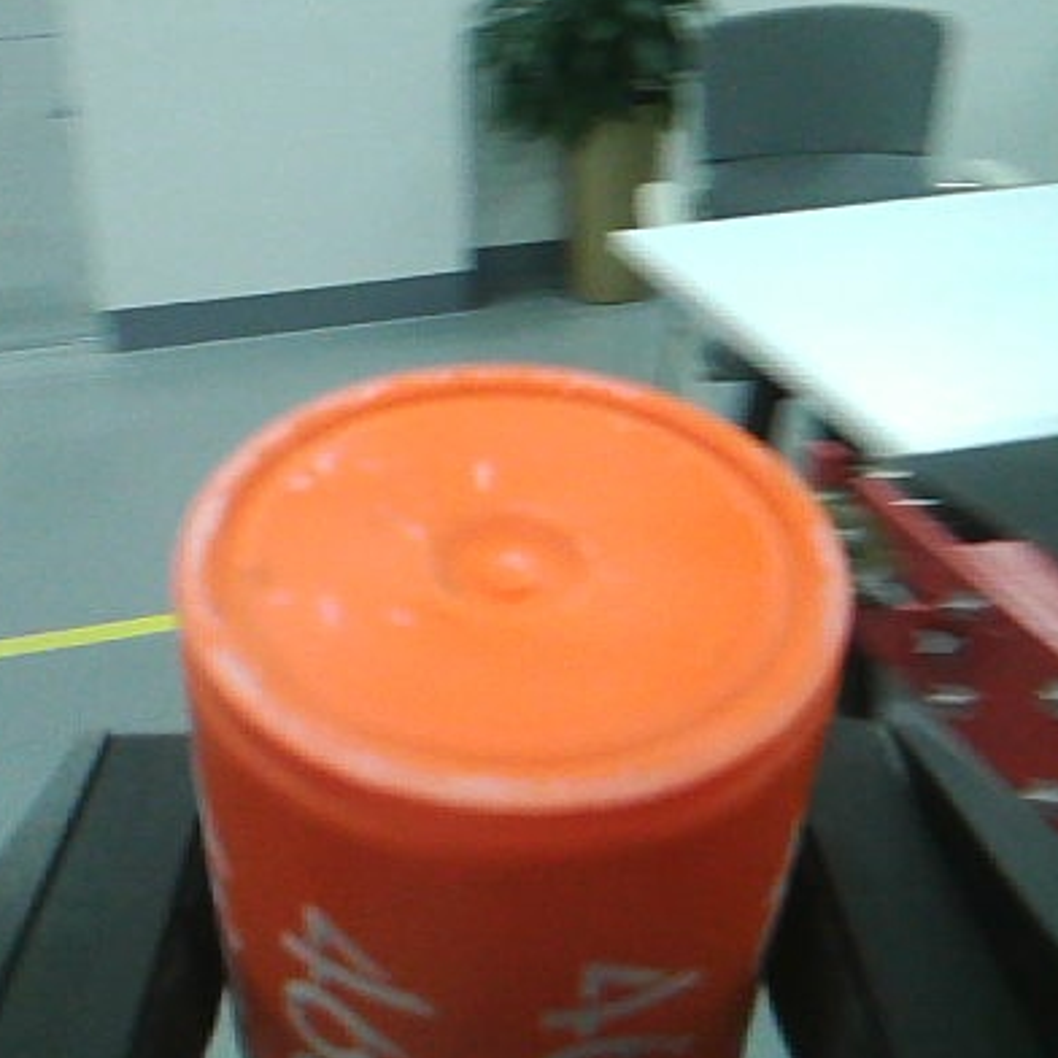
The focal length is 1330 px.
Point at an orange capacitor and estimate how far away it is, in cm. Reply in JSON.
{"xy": [516, 616], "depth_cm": 8.3}
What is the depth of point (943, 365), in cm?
100.6
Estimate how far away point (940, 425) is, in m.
0.901
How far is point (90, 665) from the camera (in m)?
2.268
